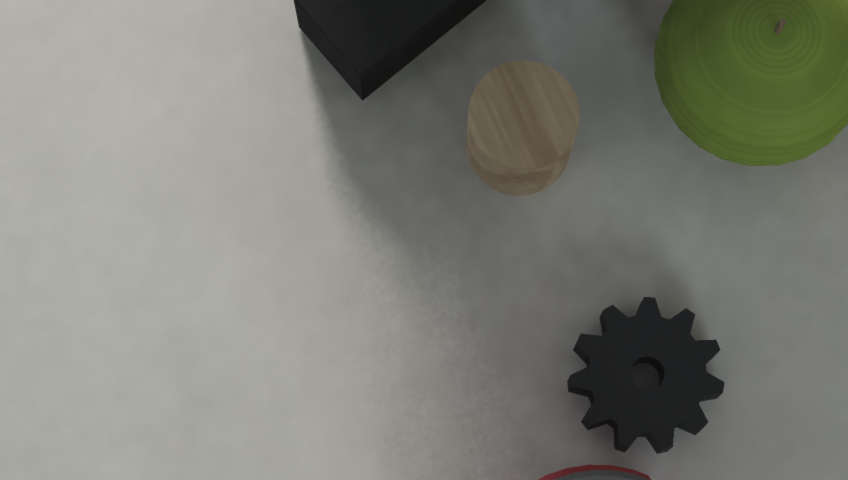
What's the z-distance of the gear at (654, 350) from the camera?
76.2 cm.
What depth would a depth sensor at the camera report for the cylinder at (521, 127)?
75.0 cm.
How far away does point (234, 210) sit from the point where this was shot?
78.9 cm.
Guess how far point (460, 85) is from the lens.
79.9 cm.
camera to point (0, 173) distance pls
79.2 cm.
